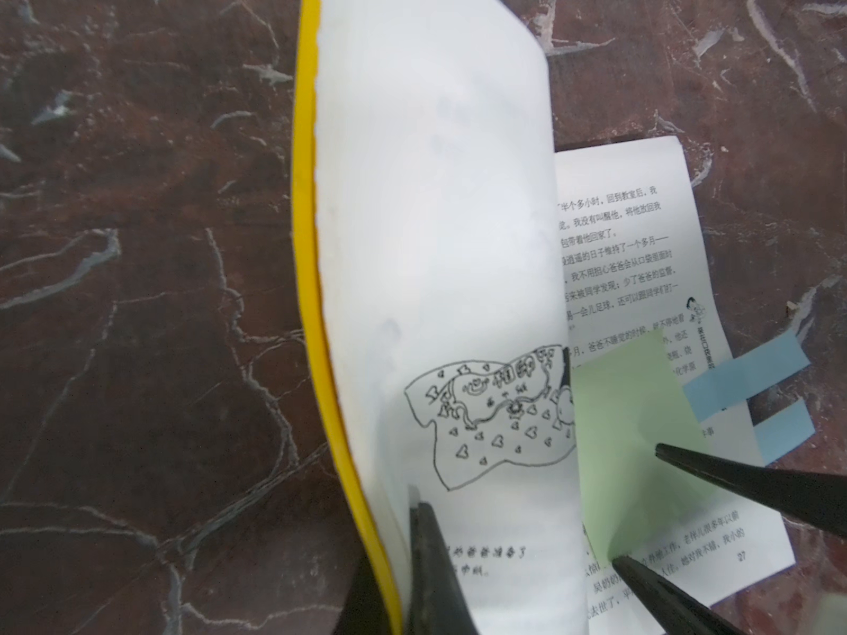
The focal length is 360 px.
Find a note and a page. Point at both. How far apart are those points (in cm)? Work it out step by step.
Note: at (633, 411), depth ≈ 16.4 cm
Page: at (633, 254), depth ≈ 17.2 cm
Difference in the image plane ≈ 6.9 cm
Depth difference = 17.2 - 16.4 = 0.8 cm
Total distance = √(difference in the image plane² + depth difference²) = √(6.9² + 0.8²) = 6.9 cm
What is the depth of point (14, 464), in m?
0.119
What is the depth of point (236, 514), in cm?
13.4
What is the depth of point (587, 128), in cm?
19.4
